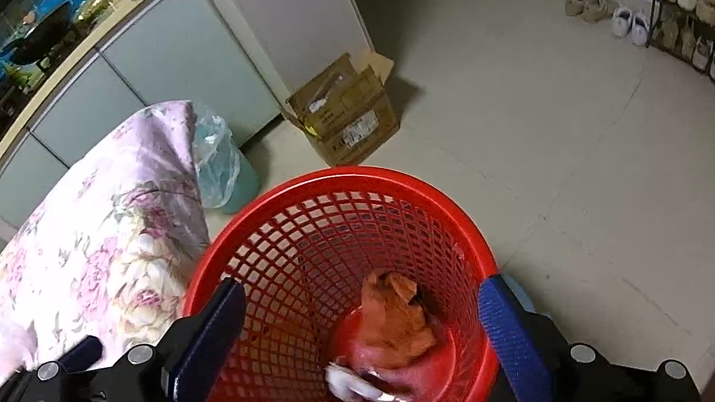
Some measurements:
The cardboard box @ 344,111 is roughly 11.8 in across.
